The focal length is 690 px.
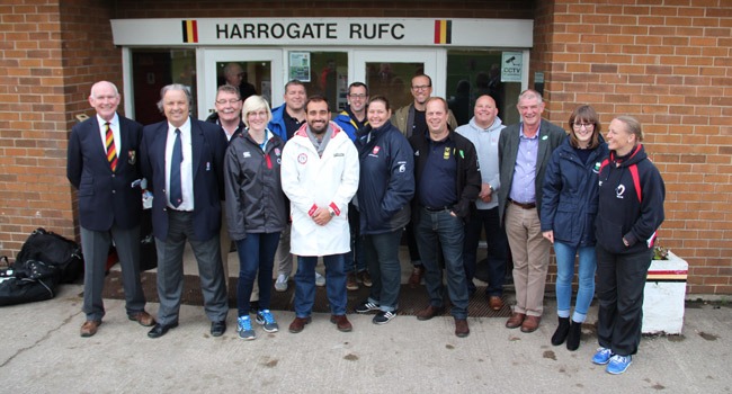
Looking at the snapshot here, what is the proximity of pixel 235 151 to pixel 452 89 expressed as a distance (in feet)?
9.65

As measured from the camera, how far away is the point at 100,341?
200 inches

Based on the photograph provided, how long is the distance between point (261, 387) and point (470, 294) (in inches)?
88.8

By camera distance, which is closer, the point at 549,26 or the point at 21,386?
the point at 21,386

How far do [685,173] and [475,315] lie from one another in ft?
6.98

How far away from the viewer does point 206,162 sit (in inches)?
196

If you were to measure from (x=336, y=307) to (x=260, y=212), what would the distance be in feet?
3.18

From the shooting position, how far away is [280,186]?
198 inches

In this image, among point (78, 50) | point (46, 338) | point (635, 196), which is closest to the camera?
point (635, 196)

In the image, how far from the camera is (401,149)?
5055 millimetres

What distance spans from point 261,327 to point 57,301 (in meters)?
1.87

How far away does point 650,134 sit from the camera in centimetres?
574

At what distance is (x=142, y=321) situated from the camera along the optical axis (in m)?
5.36

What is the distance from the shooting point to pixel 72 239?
651 cm

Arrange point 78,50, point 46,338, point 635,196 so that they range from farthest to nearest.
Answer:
point 78,50 > point 46,338 > point 635,196

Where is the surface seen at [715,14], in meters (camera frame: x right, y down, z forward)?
(2.82, -1.48, 5.60)

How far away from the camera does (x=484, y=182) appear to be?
555 cm

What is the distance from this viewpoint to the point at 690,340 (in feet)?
16.8

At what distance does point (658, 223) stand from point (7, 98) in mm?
5578

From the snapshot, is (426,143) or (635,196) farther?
(426,143)

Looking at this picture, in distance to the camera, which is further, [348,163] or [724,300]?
[724,300]

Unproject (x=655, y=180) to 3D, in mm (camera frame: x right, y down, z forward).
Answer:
(1797, -101, 4297)

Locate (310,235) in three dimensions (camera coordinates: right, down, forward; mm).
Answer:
(-404, 281, 5023)
